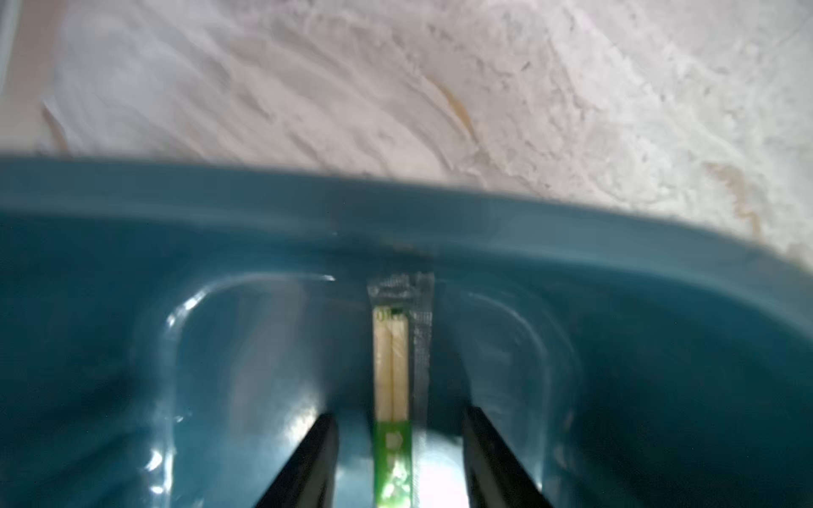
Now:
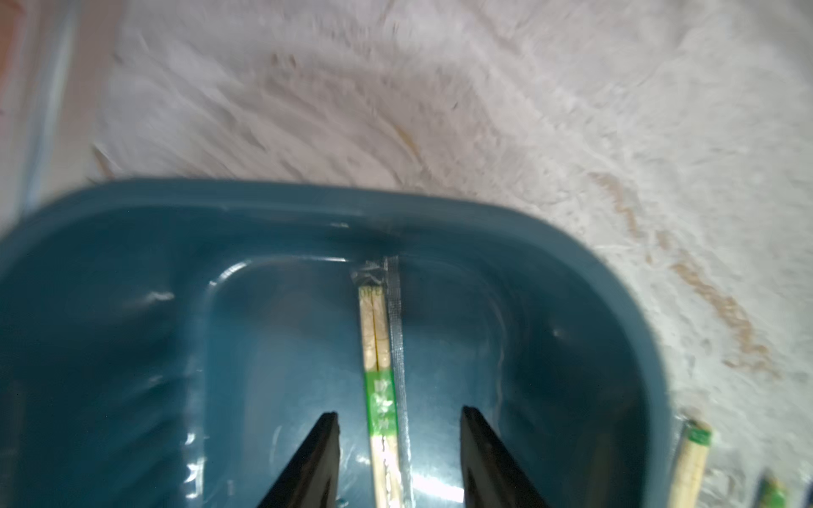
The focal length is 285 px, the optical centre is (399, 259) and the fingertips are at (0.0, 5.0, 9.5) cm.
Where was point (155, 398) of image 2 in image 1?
[113, 452]
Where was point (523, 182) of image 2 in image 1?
[613, 172]
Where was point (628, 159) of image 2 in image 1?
[757, 146]
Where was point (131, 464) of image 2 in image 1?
out of view
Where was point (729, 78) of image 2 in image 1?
out of view
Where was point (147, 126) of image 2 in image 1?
[114, 81]
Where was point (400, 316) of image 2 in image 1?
[428, 350]
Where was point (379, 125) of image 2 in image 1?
[422, 87]
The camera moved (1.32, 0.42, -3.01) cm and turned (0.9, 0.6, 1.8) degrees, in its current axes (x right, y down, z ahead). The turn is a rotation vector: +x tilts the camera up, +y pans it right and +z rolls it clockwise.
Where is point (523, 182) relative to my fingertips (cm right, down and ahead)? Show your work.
In image 1: (613, 172)
Lens distortion: small
Corrected for the turn = (613, 172) rotated by (-0.9, -0.6, -1.8) degrees = (605, 171)
Parallax in x = 605 - 523 = 82 px
Pixels from centre = 605 - 399 = 206 px
Depth = (focal length * move right - pixels from centre * move ahead) / parallax = (285 * 1.32 - 206 * (-3.01)) / 82 = (376.2 - (-620.06)) / 82 = 996.26 / 82 = 12.1 cm
Right of the camera ~ 5.3 cm
Down from the camera ~ -3.1 cm
From the fingertips = (right, down, depth) - fingertips = (5.3, -3.1, 12.1) - (0.0, 5.0, 9.5) = (5.3, -8.1, 2.6) cm
Between the fingers? no
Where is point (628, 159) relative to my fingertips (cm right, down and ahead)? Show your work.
In image 1: (757, 146)
Lens distortion: small
Corrected for the turn = (757, 146) rotated by (-0.9, -0.6, -1.8) degrees = (744, 142)
Parallax in x = 744 - 628 = 116 px
Pixels from centre = 744 - 399 = 345 px
Depth = (focal length * move right - pixels from centre * move ahead) / parallax = (285 * 1.32 - 345 * (-3.01)) / 116 = (376.2 - (-1038.45)) / 116 = 1414.65 / 116 = 12.2 cm
Right of the camera ~ 9.8 cm
Down from the camera ~ -4.0 cm
From the fingertips = (right, down, depth) - fingertips = (9.8, -4.0, 12.2) - (0.0, 5.0, 9.5) = (9.8, -9.0, 2.7) cm
Between the fingers? no
